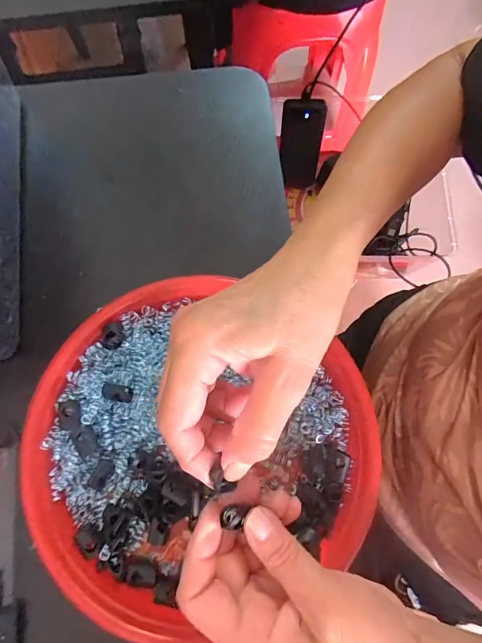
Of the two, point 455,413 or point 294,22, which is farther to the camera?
point 294,22

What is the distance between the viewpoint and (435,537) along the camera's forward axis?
0.310 m

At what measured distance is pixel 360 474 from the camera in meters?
0.276

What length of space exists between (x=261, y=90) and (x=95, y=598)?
16.86 inches

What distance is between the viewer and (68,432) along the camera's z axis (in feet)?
0.910

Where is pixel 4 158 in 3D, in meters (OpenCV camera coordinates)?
(-0.189, -0.130, 0.316)

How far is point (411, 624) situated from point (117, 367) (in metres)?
0.230

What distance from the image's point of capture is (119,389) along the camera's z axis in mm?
274

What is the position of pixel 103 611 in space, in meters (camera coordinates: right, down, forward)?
(-0.086, 0.183, 0.249)

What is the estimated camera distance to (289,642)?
0.183 meters

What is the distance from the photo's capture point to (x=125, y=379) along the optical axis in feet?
0.926

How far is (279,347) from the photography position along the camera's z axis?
182mm

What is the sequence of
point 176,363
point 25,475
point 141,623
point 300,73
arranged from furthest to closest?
point 300,73
point 25,475
point 141,623
point 176,363

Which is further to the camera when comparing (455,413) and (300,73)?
(300,73)

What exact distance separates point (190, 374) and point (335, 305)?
0.254 ft

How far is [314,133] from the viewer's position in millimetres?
695

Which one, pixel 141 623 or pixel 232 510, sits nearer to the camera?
pixel 232 510

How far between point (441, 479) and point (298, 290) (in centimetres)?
21.6

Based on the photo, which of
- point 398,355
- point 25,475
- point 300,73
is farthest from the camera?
point 300,73

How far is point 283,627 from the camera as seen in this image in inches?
7.42

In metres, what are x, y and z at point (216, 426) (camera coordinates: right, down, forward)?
(-0.014, 0.058, 0.219)

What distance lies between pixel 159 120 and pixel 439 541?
43.0cm

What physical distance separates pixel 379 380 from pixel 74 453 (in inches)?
10.64
